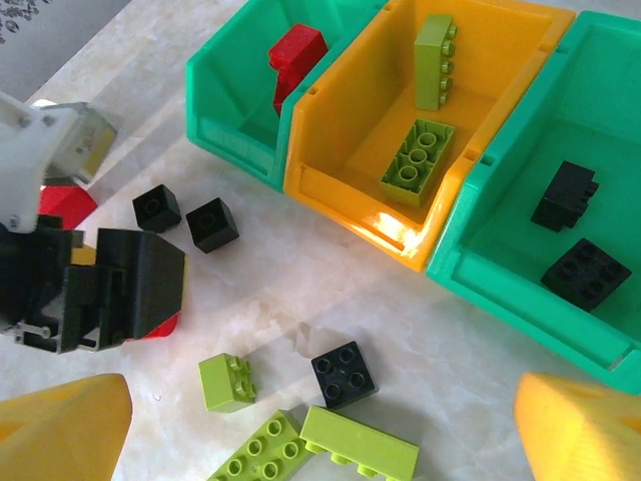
Input: How much approach distance remains between the fingertips and the red lego at x=301, y=49? Give it in m. Answer in a sentence.
Output: That'd be 0.291 m.
Input: To line the tool tip up with the orange-yellow container at x=357, y=114, do you move up or down in the image? Tell me briefly.
Output: Up, in the camera frame.
Input: What lateral and vertical jog brings the TCP onto the line toward the lime green brick at x=379, y=453? Give it in m. Answer in a sentence.
Output: Move the gripper 0.031 m to the right and 0.119 m down.
Input: Could you tell me the side and height adjustment to line the gripper up with the red lego at x=301, y=49? Give it in m. Answer in a sentence.
Output: I'd say 0.015 m to the left and 0.077 m up.
Input: How far to the side of the end effector does the orange-yellow container at x=357, y=114 lie? Give it in m. Answer in a sentence.
Output: I'd say 0.029 m to the right.
Input: What's the forward offset of the orange-yellow container at x=357, y=114 from the fingertips along the tool axis? Give it in m. Tell me briefly.
Output: 0.251 m forward.
Input: Ignoring left-right and up-down, how far ahead of the fingers along the approach axis is the lime green brick at x=379, y=453? Give it in m. Tell me briefly.
Output: 0.071 m ahead.
